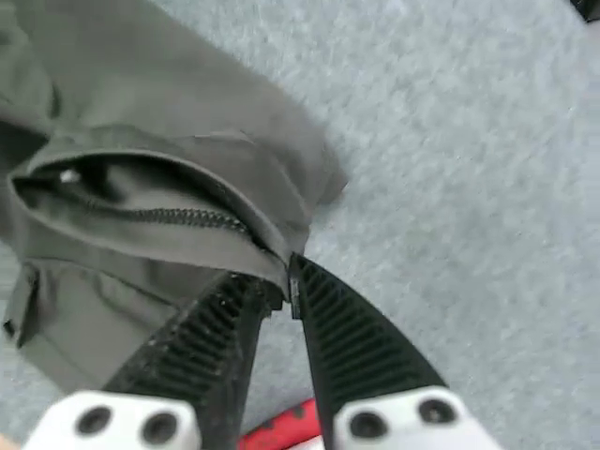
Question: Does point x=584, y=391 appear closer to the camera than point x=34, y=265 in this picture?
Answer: no

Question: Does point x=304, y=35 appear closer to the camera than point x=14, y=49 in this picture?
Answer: no

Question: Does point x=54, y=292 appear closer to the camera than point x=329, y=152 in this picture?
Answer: yes

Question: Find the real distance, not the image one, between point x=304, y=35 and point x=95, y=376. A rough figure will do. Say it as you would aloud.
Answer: two hundred sixty-two millimetres

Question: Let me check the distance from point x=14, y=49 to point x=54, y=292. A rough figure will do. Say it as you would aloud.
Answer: one hundred forty-four millimetres

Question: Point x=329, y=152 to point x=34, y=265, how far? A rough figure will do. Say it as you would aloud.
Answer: two hundred two millimetres

